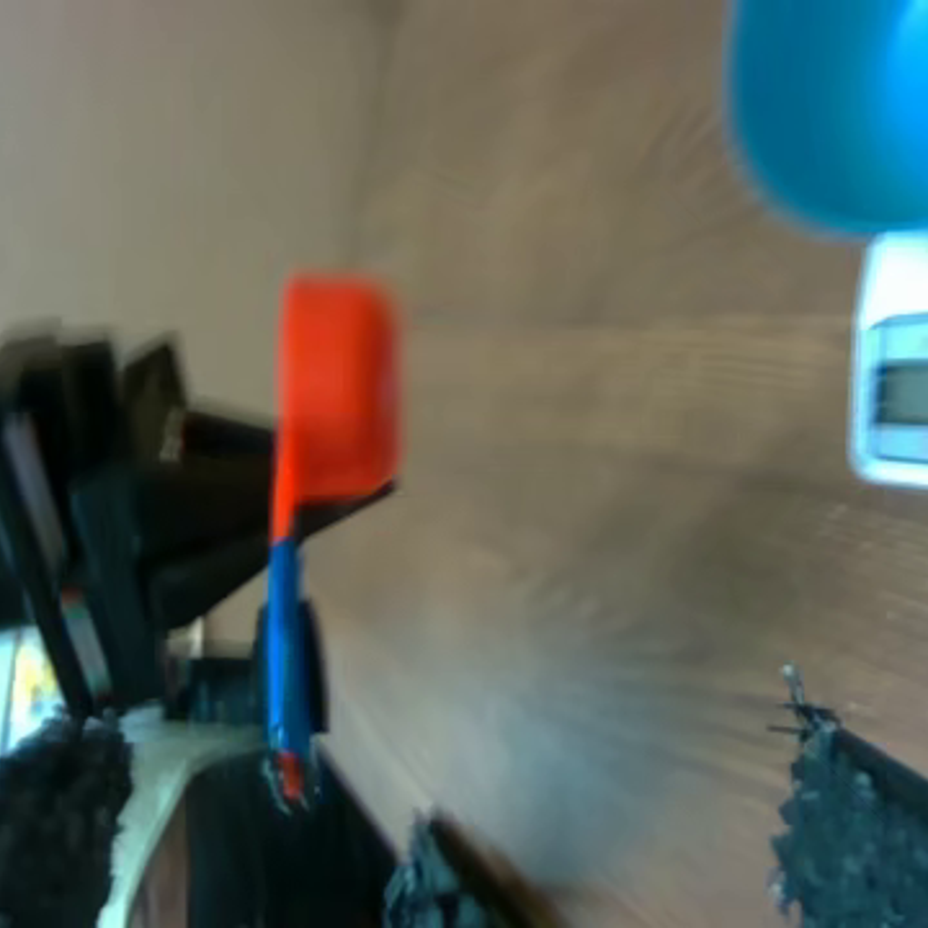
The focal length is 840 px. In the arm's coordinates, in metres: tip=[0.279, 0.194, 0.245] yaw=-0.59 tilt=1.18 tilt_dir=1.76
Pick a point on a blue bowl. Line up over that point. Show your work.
Blue bowl: at (913, 104)
Going straight down, the gripper lands: right of the image
Error right in the image ≈ -0.046 m
Error up in the image ≈ 0.213 m
Image right, in the arm's axes = (cos(yaw), sin(yaw)) = (cos(-0.59), sin(-0.59)) = (0.831, -0.556)
Image up, in the arm's axes = (-sin(yaw), cos(yaw)) = (0.556, 0.831)
Move = error right · image right + error up · image up = -0.046 · (0.831, -0.556) + 0.213 · (0.556, 0.831) = (0.080, 0.203) m
New position = tip + move = (0.279, 0.194) + (0.080, 0.203) = (0.359, 0.397) m
Distance to move = √(0.080² + 0.203²) = 0.218 m
Lined up before moving (within 0.02 m)? 0.218 ≥ 0.02, so no
